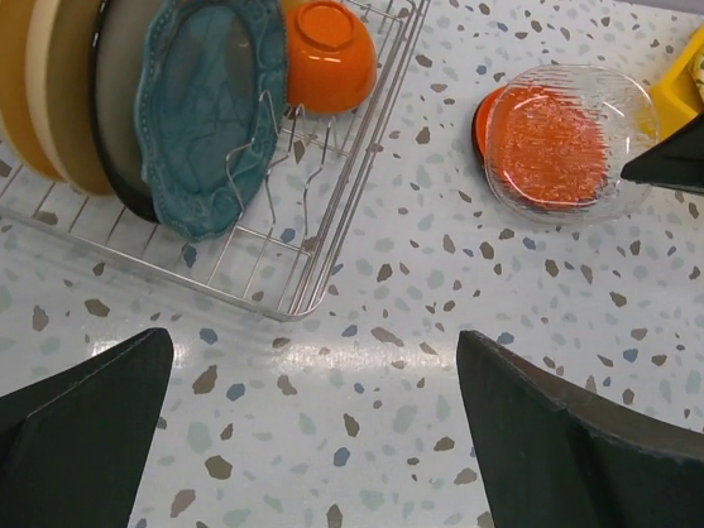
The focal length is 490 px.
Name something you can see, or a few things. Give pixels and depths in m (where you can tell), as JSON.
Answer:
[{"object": "teal plate", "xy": [209, 92], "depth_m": 0.346}, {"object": "orange bowl", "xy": [330, 53], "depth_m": 0.434}, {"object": "wire dish rack", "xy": [119, 250]}, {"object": "clear glass plate", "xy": [598, 92]}]

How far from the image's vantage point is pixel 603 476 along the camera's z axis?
7.0 centimetres

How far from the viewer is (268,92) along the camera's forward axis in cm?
42.2

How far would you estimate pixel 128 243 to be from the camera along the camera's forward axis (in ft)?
1.37

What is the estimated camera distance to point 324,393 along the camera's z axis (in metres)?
0.41

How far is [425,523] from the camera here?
395 mm

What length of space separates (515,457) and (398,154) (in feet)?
1.42

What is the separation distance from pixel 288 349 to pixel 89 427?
0.32m

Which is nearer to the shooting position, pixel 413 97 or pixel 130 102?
pixel 130 102

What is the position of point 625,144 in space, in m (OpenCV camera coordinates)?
(0.304, -0.133, 0.550)

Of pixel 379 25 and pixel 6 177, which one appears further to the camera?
pixel 379 25

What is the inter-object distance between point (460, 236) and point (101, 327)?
0.33 m

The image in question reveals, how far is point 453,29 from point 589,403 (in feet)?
1.93

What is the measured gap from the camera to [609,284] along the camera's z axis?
51.2 cm

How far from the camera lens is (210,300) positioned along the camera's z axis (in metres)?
0.42

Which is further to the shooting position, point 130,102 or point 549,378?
point 130,102

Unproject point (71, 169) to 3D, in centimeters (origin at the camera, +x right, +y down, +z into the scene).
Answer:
(-17.9, -6.0, 30.6)

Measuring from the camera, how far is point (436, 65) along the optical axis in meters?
0.56
